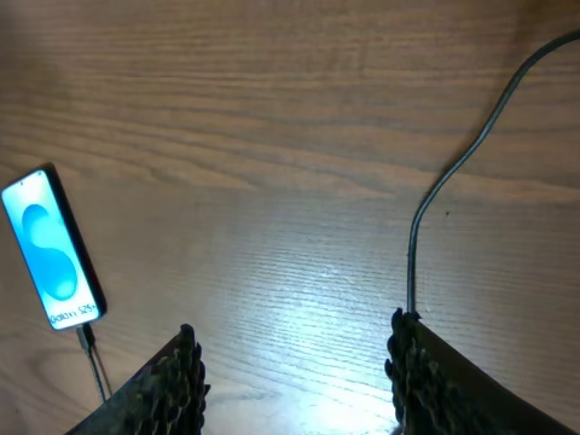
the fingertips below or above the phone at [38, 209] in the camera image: below
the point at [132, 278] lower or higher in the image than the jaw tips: higher
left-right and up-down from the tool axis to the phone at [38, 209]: 243 mm to the left and 83 mm down
